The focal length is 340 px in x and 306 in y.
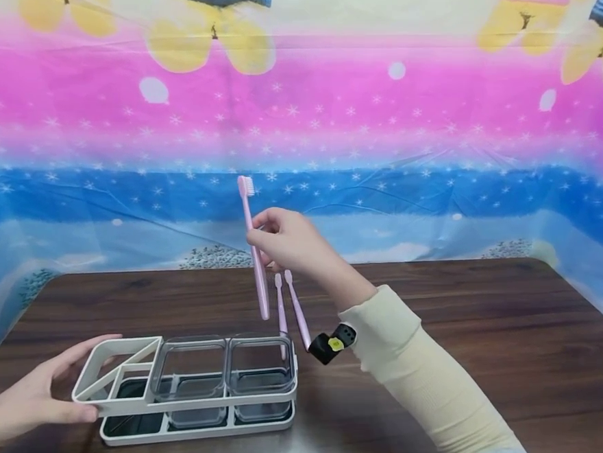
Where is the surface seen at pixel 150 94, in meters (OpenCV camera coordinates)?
(-0.214, -0.207, 0.486)

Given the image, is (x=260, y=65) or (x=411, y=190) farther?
(x=411, y=190)

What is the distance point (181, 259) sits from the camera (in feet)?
2.14

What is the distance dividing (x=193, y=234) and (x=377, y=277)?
1.165 feet

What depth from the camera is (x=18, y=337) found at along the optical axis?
515 mm

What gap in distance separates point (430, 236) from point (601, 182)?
12.07 inches

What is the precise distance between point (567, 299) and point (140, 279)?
0.81 metres

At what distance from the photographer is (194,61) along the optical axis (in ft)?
1.53

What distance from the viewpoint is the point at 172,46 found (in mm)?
453

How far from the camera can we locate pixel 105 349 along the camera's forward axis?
39.6 centimetres

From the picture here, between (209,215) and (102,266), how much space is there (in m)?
0.24

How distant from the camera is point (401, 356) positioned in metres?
0.31

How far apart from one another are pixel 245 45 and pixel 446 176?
423 millimetres

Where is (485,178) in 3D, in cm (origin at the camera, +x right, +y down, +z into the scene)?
(34.2, -9.8, 63.4)

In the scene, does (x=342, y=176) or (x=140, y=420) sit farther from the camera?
(x=342, y=176)

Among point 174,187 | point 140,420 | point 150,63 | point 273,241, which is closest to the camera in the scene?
point 273,241

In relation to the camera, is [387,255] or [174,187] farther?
[387,255]

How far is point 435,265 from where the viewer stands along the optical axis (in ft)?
2.33

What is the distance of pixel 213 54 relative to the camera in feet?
1.53

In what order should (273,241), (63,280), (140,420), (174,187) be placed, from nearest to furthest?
(273,241) → (140,420) → (174,187) → (63,280)

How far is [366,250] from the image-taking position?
71.5 centimetres

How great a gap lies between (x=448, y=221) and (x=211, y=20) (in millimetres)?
554

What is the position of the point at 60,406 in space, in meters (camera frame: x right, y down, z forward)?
(-0.223, 0.186, 0.324)
